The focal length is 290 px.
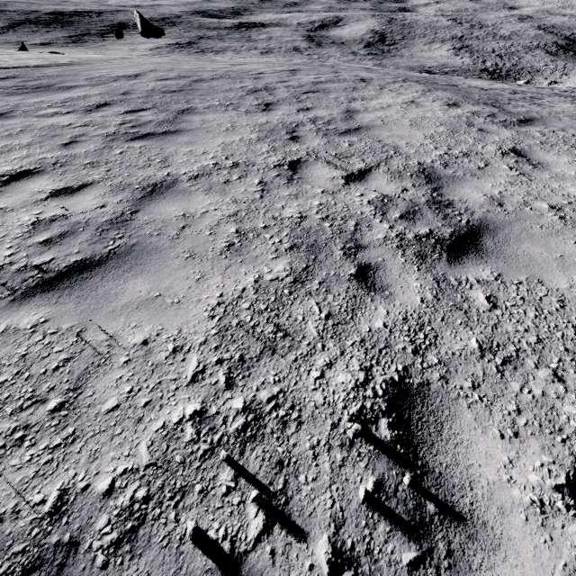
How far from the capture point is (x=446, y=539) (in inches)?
55.8

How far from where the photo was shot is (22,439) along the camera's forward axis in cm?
172

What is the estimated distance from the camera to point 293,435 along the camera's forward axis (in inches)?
69.3

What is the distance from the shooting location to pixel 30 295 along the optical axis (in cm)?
255

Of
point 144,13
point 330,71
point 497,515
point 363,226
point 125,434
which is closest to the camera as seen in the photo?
point 497,515

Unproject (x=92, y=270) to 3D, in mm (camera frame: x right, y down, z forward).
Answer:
(-1904, -171, 2801)

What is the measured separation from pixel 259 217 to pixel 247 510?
2.90 metres

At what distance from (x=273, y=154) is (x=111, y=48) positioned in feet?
230

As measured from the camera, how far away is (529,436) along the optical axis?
5.80 feet

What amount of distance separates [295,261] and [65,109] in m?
7.76

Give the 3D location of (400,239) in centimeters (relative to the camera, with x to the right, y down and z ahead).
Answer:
(128, -55, 328)

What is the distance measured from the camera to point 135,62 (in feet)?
43.5

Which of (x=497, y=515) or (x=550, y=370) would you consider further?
(x=550, y=370)

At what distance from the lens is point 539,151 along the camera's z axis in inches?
207

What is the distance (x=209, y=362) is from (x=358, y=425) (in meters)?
1.11

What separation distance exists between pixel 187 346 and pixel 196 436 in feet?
2.20

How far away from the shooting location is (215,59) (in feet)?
55.1

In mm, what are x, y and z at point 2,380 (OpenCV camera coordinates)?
(-1964, 634, 1979)

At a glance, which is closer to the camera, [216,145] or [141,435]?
[141,435]

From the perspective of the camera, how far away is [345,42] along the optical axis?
221 feet

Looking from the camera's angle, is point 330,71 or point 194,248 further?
point 330,71

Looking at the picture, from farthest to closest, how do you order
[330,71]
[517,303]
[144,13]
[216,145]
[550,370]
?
1. [144,13]
2. [330,71]
3. [216,145]
4. [517,303]
5. [550,370]

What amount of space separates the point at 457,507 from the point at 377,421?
1.78 ft
